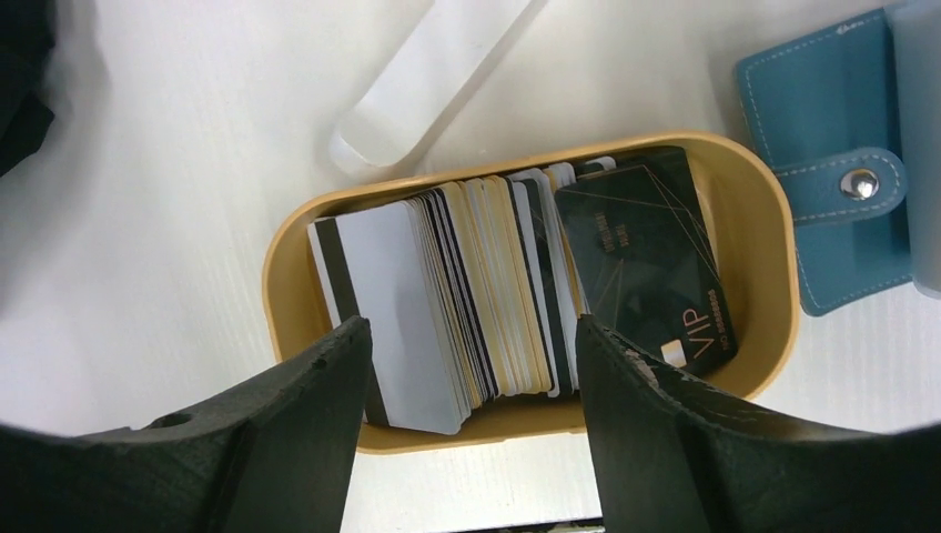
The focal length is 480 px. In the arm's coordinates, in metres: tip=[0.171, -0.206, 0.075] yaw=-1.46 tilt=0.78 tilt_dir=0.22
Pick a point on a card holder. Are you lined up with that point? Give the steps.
Card holder: pixel (818, 82)
Spot straight below the gripper: (482, 307)
Error right in the image ~ 0.124 m
Error up in the image ~ 0.084 m
Image right, in the arm's axes = (cos(yaw), sin(yaw)) = (cos(-1.46), sin(-1.46)) = (0.111, -0.994)
Image up, in the arm's axes = (-sin(yaw), cos(yaw)) = (0.994, 0.111)
Move = error right * image right + error up * image up = 0.124 * (0.111, -0.994) + 0.084 * (0.994, 0.111) = (0.097, -0.114) m
New position = tip + move = (0.171, -0.206) + (0.097, -0.114) = (0.268, -0.320) m
Distance to move = sqrt(0.097**2 + (-0.114)**2) = 0.150 m
Lined up (within 0.02 m)? 0.150 >= 0.02, so no
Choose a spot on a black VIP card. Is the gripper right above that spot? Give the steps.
Black VIP card: pixel (628, 208)
Spot straight below the gripper: (482, 307)
Error right in the image ~ 0.053 m
Error up in the image ~ 0.037 m
Image right, in the arm's axes = (cos(yaw), sin(yaw)) = (cos(-1.46), sin(-1.46)) = (0.111, -0.994)
Image up, in the arm's axes = (-sin(yaw), cos(yaw)) = (0.994, 0.111)
Move = error right * image right + error up * image up = 0.053 * (0.111, -0.994) + 0.037 * (0.994, 0.111) = (0.043, -0.049) m
New position = tip + move = (0.171, -0.206) + (0.043, -0.049) = (0.214, -0.255) m
Distance to move = sqrt(0.043**2 + (-0.049)**2) = 0.065 m
Lined up (within 0.02 m)? 0.065 >= 0.02, so no
